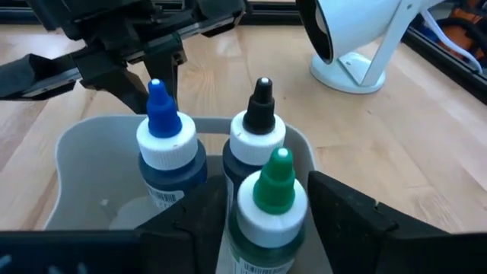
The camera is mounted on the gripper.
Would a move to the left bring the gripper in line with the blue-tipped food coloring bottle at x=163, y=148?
yes

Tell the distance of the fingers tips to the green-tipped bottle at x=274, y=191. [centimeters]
approx. 2.8 centimeters

